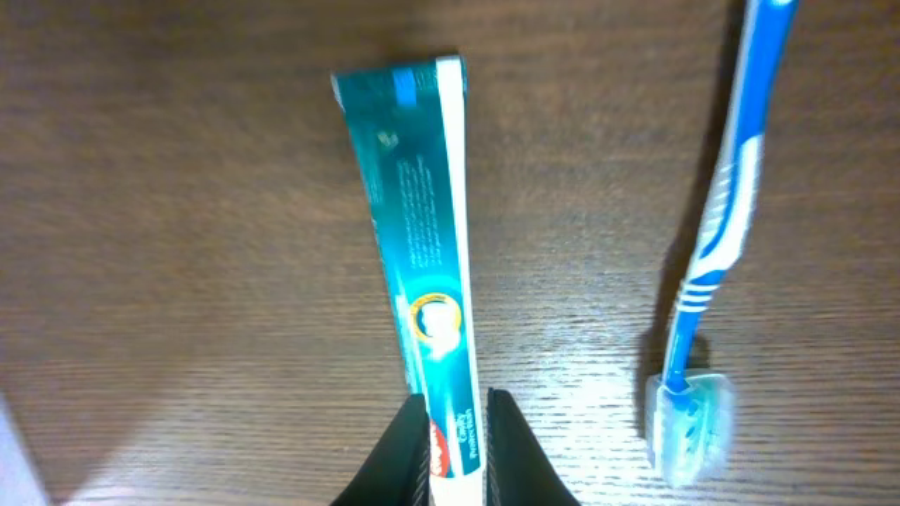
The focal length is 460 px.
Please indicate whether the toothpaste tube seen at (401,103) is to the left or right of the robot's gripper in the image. left
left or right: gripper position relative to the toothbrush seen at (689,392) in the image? left
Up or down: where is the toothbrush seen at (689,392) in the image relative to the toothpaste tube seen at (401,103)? down
